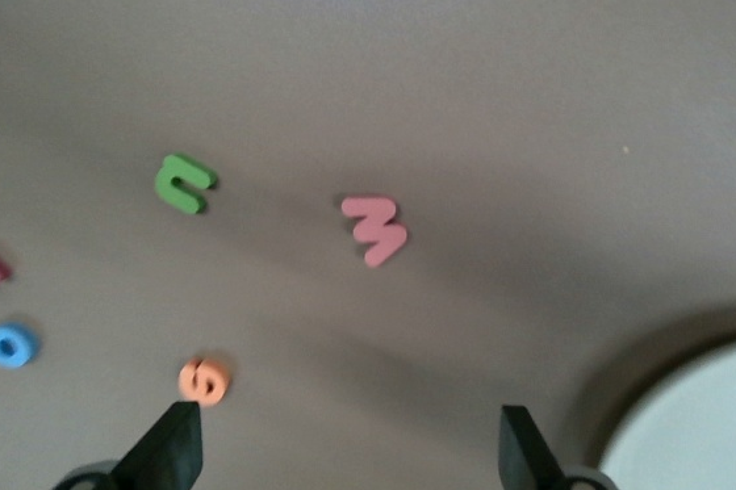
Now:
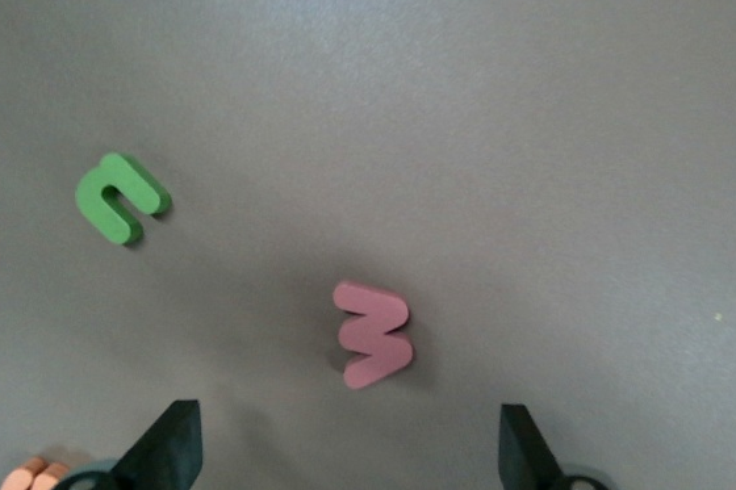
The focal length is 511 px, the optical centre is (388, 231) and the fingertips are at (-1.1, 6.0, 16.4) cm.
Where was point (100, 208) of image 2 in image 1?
[174, 193]
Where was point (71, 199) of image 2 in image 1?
[152, 192]
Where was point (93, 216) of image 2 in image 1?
[171, 200]
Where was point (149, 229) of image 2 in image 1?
[209, 198]
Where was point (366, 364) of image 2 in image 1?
[376, 249]
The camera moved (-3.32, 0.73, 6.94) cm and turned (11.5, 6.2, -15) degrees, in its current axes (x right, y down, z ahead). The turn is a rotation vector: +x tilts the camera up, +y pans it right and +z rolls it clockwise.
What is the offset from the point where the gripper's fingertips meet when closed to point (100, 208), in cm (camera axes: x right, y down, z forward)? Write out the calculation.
In image 1: (174, 193)
Lens distortion: small
With the camera's turn undone = (174, 193) rotated by (-11.5, -6.2, 15) degrees = (112, 231)
Disparity in y = 231 - 208 = 23 px
Pixels from centre = 231 - 231 = 0 px
Depth = (focal length * move down - pixels from centre * move ahead) / disparity = (511 * 0.73 - 0 * 6.94) / 23 = (373.03 - 0) / 23 = 373.03 / 23 = 16.2 cm
Right of the camera = (x - centre x) * depth / focal length = (100 - 388) * 16.2 / 511 = -9.1 cm
Down from the camera = (y - centre y) * depth / focal length = (208 - 231) * 16.2 / 511 = -0.7 cm
Offset = (right, down, depth) - fingertips = (-9.1, -0.7, 16.2) - (-1.1, 6.0, 16.4) = (-8.0, -6.7, -0.2) cm
Between the fingers? no
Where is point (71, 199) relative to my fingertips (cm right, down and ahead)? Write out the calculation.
In image 1: (152, 192)
Lens distortion: small
With the camera's turn undone = (152, 192) rotated by (-11.5, -6.2, 15) degrees = (90, 224)
Disparity in y = 224 - 199 = 25 px
Pixels from centre = 224 - 231 = -7 px
Depth = (focal length * move down - pixels from centre * move ahead) / disparity = (511 * 0.73 - (-7) * 6.94) / 25 = (373.03 - (-48.58)) / 25 = 421.61 / 25 = 16.9 cm
Right of the camera = (x - centre x) * depth / focal length = (71 - 388) * 16.9 / 511 = -10.5 cm
Down from the camera = (y - centre y) * depth / focal length = (199 - 231) * 16.9 / 511 = -1.1 cm
Offset = (right, down, depth) - fingertips = (-10.5, -1.1, 16.9) - (-1.1, 6.0, 16.4) = (-9.4, -7.1, 0.5) cm
Between the fingers? no
